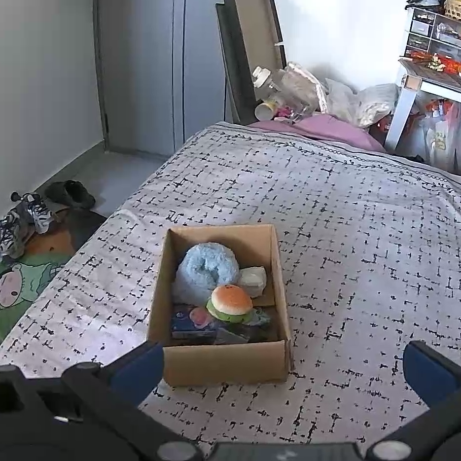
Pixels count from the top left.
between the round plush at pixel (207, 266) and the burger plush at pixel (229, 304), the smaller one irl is the burger plush.
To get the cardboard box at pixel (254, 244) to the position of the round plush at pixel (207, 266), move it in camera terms 2.2 in to the left, 1.2 in down and 1.9 in back.
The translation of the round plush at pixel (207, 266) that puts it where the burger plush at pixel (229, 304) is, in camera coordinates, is 1.3 in to the right, 1.7 in down and 1.6 in back.
